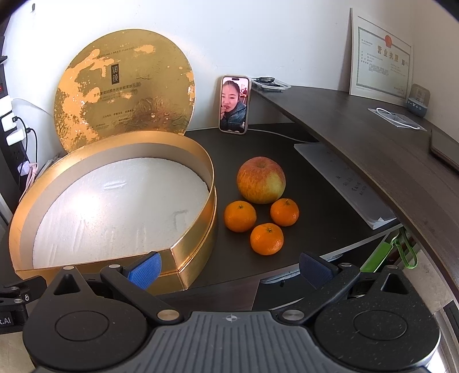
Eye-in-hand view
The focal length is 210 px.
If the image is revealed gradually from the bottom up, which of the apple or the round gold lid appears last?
the round gold lid
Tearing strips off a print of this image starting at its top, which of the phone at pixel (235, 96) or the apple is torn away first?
the phone
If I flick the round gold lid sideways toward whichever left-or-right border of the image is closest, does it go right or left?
left
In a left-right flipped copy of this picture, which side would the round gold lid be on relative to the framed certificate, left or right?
right
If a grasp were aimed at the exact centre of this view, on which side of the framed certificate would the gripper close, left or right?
left
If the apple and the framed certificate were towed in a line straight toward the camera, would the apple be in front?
yes
